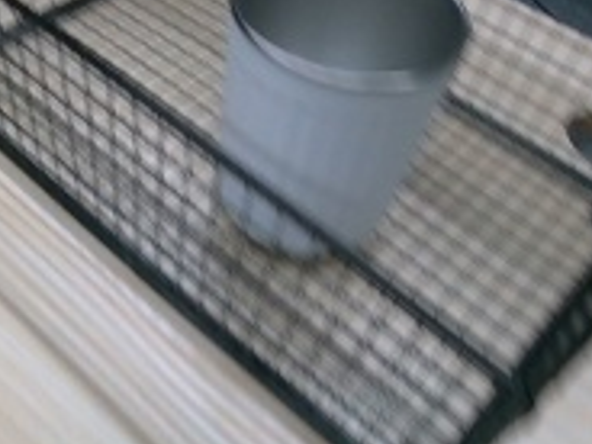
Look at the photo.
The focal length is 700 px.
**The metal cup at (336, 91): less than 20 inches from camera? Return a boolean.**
true

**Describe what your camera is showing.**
A blurry, tilted close-up shows a grey cup-shaped container in a black wire basket, with a pale, striped surface at the lower left.

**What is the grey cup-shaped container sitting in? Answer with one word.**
Basket

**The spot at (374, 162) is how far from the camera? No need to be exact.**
10 inches

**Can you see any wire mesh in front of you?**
Yes, there is.

